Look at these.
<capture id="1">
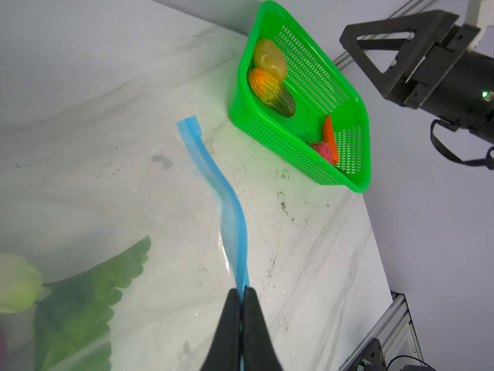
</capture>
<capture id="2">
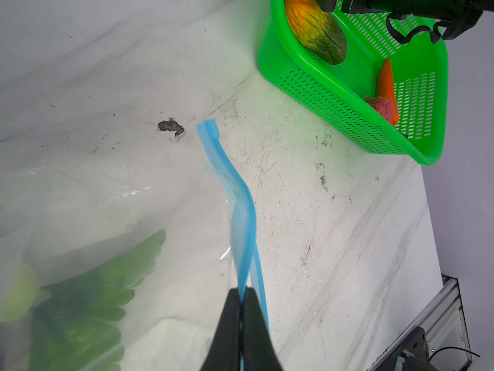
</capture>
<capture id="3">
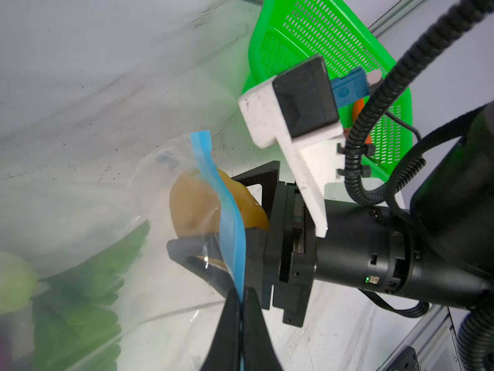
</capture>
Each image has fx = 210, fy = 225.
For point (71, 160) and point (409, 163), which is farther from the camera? point (71, 160)
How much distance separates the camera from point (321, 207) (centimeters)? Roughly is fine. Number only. 13
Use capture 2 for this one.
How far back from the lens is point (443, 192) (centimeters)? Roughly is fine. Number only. 55
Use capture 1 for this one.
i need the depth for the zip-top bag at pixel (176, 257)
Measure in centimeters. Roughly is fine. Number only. 29
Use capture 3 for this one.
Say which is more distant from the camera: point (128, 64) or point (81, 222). point (128, 64)
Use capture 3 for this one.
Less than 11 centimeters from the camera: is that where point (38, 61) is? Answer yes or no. no
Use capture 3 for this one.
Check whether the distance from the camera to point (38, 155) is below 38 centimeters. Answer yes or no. yes
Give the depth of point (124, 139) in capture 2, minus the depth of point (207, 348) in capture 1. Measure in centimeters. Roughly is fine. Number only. -7
